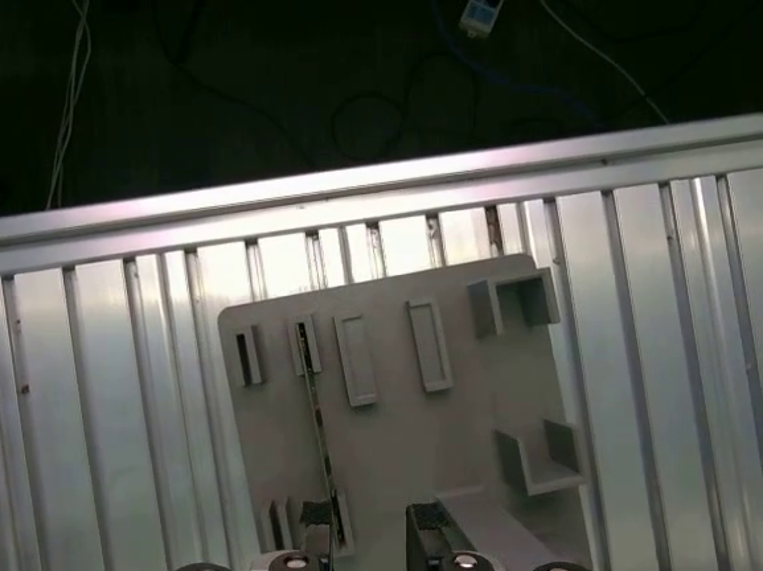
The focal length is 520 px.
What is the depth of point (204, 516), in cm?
33.7
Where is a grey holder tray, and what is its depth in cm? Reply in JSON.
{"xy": [438, 389], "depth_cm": 32.3}
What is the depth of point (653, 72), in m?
1.192
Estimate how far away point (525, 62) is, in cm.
117.8
